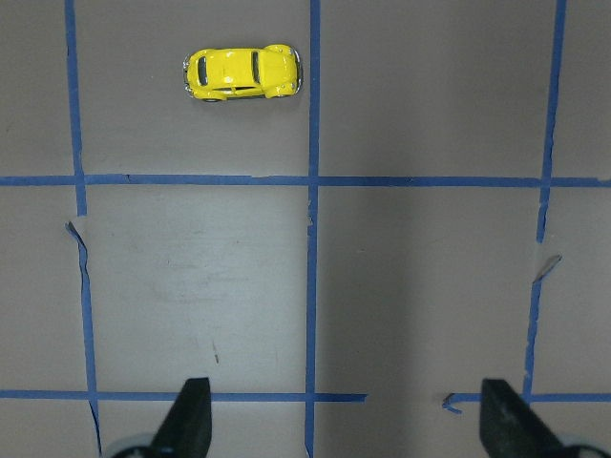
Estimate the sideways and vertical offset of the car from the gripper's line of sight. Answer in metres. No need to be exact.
Left 0.05 meters and up 0.18 meters.
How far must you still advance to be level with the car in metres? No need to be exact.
0.27 meters.
